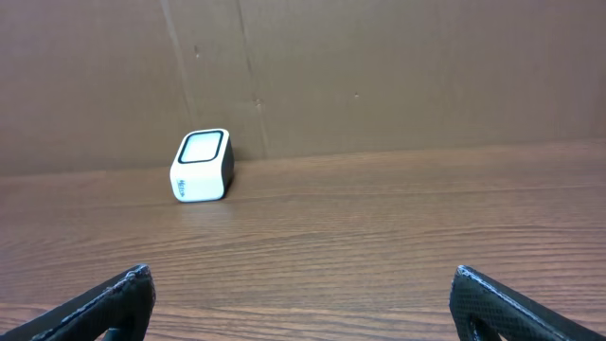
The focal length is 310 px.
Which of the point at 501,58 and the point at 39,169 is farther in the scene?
the point at 39,169

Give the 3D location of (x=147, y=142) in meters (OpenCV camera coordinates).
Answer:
(-0.345, -0.060, 0.689)

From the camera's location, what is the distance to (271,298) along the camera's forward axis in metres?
0.322

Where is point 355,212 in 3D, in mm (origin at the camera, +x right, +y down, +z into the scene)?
(80, 63, 442)

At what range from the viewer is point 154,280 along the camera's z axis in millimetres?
367

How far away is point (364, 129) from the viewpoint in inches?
23.83

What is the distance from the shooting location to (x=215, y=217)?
478 mm

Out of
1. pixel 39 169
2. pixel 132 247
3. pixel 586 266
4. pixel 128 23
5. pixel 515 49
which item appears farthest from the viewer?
pixel 39 169

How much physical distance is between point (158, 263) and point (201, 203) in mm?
143

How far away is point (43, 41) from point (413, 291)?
0.811 m

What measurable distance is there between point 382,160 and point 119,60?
55.9 cm

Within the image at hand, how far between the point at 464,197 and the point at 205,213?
1.289ft

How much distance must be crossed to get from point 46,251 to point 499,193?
2.193 feet

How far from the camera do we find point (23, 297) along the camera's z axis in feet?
1.206

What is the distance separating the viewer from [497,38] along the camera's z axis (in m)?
0.508

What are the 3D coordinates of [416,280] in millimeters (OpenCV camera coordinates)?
(121, 117, 320)

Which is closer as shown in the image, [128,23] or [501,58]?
[501,58]

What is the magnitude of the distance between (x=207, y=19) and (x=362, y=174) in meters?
0.397

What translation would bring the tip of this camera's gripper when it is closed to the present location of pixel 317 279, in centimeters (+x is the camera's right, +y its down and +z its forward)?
(2.0, 8.7, 24.4)

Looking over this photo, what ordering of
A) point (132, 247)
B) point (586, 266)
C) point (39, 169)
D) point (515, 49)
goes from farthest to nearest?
point (39, 169) > point (515, 49) > point (132, 247) > point (586, 266)

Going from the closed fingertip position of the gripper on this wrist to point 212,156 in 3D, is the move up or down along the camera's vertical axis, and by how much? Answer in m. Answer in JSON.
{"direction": "up", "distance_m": 0.056}

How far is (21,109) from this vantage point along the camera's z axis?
70.4 centimetres

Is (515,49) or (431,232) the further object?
(515,49)

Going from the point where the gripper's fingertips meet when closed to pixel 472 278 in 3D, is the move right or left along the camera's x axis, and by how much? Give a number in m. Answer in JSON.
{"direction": "right", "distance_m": 0.047}

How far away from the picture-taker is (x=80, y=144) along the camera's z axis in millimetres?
720

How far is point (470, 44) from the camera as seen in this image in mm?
517

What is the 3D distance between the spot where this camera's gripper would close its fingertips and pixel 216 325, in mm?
251
